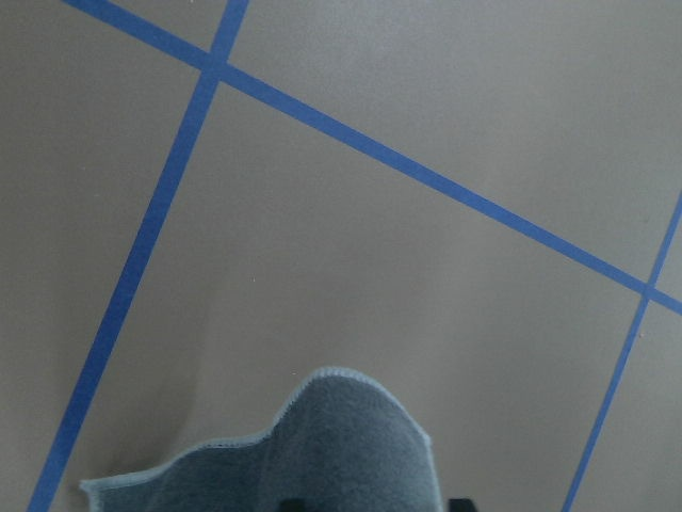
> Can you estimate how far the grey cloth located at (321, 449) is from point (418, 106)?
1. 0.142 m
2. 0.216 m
2
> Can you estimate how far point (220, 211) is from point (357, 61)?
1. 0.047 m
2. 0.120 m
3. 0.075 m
2
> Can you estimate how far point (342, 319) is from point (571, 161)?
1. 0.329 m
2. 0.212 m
2
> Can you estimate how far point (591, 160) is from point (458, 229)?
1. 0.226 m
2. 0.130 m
2
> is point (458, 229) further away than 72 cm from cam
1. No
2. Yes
1
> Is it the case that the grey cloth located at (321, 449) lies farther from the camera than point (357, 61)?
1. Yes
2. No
2
